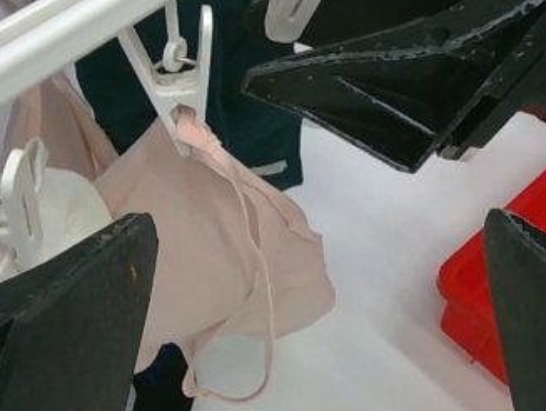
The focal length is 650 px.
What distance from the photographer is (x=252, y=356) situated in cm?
54.6

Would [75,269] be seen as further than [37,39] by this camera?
No

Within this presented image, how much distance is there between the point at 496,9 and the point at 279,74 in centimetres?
8.4

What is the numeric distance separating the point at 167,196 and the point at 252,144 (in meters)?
0.203

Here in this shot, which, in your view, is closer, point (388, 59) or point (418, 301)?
point (388, 59)

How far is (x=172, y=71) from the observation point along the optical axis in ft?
0.697

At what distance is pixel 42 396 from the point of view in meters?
0.097

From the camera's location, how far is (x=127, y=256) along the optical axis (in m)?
0.132

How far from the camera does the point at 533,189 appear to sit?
0.581 meters

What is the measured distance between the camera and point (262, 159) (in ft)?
1.546

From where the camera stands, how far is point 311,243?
0.306 metres

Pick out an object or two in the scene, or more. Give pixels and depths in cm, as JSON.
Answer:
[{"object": "pink sock", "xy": [204, 228], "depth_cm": 26.4}]

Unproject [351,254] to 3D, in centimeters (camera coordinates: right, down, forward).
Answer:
(7.4, 4.5, 61.8)

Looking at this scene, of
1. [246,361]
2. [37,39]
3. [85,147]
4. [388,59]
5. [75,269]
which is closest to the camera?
[75,269]

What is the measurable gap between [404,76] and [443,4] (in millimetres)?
56

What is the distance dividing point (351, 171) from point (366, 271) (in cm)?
12.7

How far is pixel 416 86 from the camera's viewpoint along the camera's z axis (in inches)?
9.69

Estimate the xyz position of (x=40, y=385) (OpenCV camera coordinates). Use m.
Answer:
(-0.032, 0.025, 0.096)
